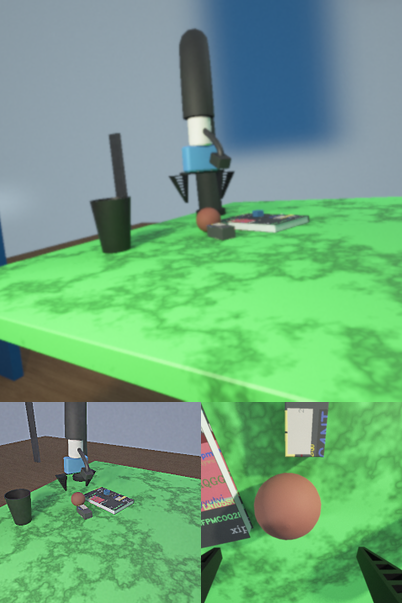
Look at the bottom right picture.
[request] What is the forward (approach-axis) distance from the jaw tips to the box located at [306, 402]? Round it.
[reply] about 0.05 meters
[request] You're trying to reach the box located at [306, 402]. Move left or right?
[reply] right
